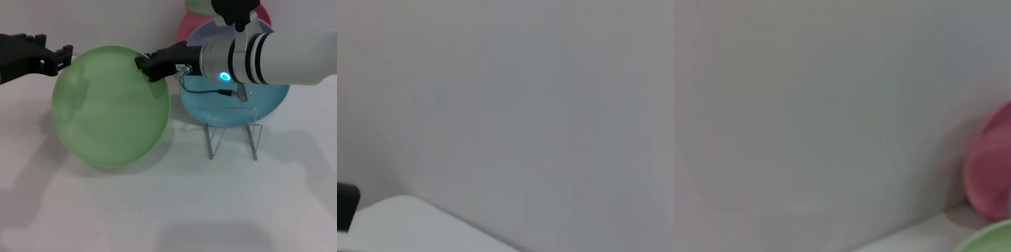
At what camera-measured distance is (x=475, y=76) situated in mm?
579

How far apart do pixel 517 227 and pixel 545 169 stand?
94mm

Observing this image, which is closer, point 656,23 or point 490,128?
point 656,23

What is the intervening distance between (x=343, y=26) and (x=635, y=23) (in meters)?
0.378

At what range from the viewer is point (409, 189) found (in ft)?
2.468

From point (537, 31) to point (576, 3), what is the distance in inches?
1.88

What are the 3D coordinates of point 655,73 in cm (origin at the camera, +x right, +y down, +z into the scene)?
(10.1, -3.5, 43.8)

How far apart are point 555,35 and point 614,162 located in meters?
0.107

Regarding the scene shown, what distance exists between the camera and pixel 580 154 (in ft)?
1.707

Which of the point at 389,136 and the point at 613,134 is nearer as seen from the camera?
the point at 613,134

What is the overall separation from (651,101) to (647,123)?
1.8 centimetres

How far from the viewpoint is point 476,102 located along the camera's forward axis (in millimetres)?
591

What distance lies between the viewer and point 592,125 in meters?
0.498

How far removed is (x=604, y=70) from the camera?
468 mm

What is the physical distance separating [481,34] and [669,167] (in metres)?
0.197

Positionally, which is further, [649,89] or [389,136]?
[389,136]

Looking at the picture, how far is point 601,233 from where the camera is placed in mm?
539

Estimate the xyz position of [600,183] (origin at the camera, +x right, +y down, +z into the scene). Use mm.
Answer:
(77, 47, 517)

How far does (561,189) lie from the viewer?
55.4 centimetres

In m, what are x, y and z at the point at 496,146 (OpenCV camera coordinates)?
(-0.009, 0.019, 0.597)

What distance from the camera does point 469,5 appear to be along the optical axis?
1.791 feet
